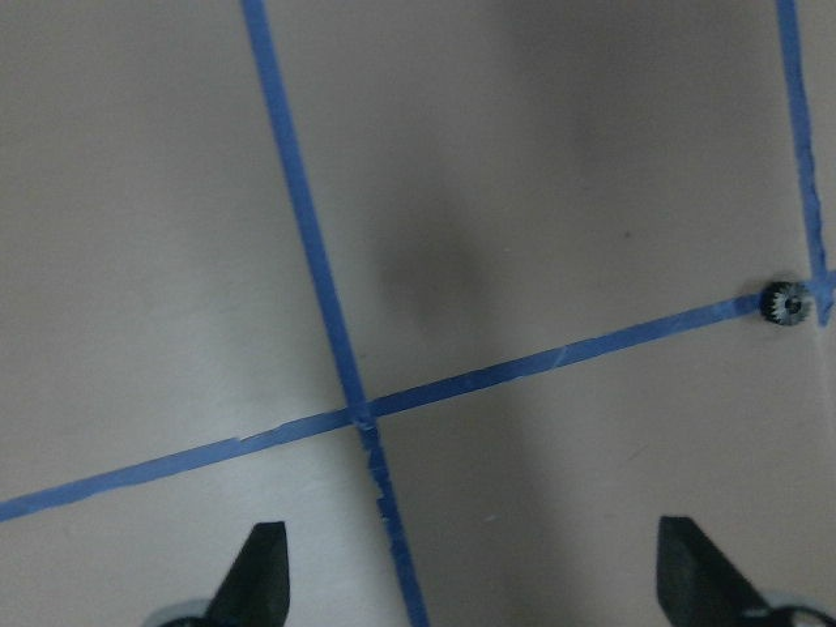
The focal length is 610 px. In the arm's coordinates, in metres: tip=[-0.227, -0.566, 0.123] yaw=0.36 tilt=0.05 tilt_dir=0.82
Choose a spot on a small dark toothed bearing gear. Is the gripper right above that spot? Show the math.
Small dark toothed bearing gear: pixel (785, 301)
Where the gripper would land: (435, 406)
Offset right in the picture ≈ 0.174 m
Offset up in the picture ≈ 0.048 m
Picture right, in the arm's axes = (cos(yaw), sin(yaw)) = (cos(0.36), sin(0.36)) = (0.936, 0.352)
Picture up, in the arm's axes = (-sin(yaw), cos(yaw)) = (-0.352, 0.936)
Move = offset right * picture right + offset up * picture up = 0.174 * (0.936, 0.352) + 0.048 * (-0.352, 0.936) = (0.146, 0.106) m
Goal = tip + move = (-0.227, -0.566) + (0.146, 0.106) = (-0.081, -0.460) m
Length of the move = sqrt(0.146^2 + 0.106^2) = 0.180 m
Lined up (within 0.02 m)? 0.180 >= 0.02, so no
